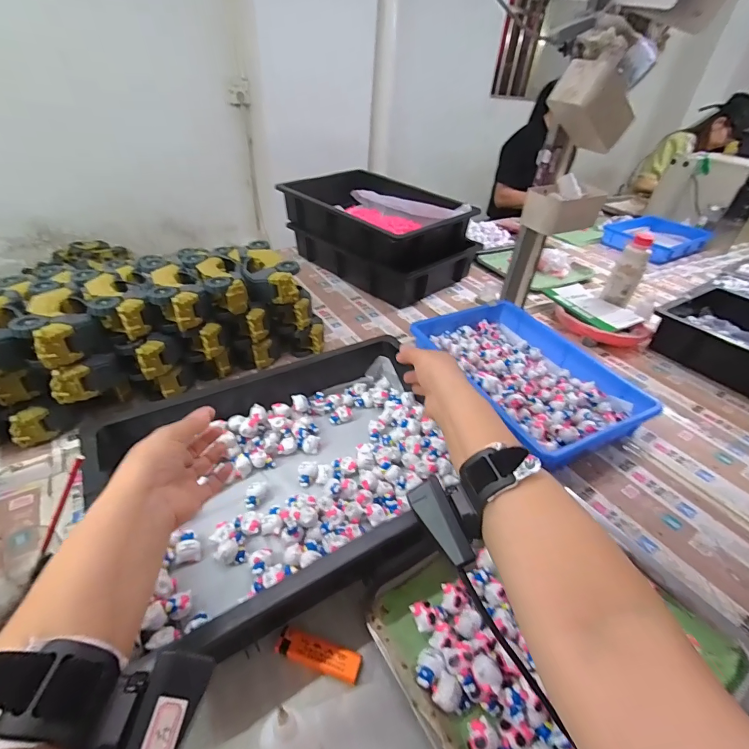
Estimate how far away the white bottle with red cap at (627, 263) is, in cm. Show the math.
Opposite edges: (649, 230), (612, 303)
Actual size ~ 19.8 cm
Size in pixels = sqrt((649 - 612)**2 + (303 - 230)**2) = 82 px
Focal length ~ 390 px
Distance from the camera = focal length * actual size / size in pixels = 390 * 19.8 / 82 = 94.2 cm
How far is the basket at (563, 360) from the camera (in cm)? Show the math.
Opposite edges: (428, 318), (613, 443)
Actual size ~ 39.3 cm
Size in pixels = sqrt((613 - 428)**2 + (443 - 318)**2) = 223 px
Distance from the camera = focal length * actual size / size in pixels = 390 * 39.3 / 223 = 68.7 cm
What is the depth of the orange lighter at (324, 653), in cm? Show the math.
Opposite edges: (278, 639), (360, 671)
Actual size ~ 8.2 cm
Size in pixels = sqrt((360 - 278)**2 + (671 - 639)**2) = 88 px
Distance from the camera = focal length * actual size / size in pixels = 390 * 8.2 / 88 = 36.3 cm
